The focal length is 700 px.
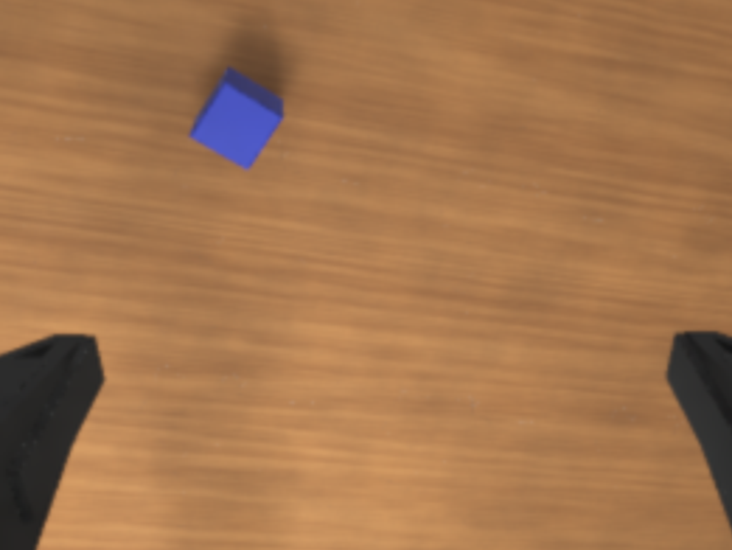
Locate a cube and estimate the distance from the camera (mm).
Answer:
[236,119], 359 mm

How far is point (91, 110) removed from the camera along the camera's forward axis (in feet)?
1.255

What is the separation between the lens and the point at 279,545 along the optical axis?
56.4 centimetres

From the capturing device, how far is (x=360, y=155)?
16.40 inches

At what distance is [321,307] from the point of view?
0.466 meters

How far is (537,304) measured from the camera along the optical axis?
1.600 feet
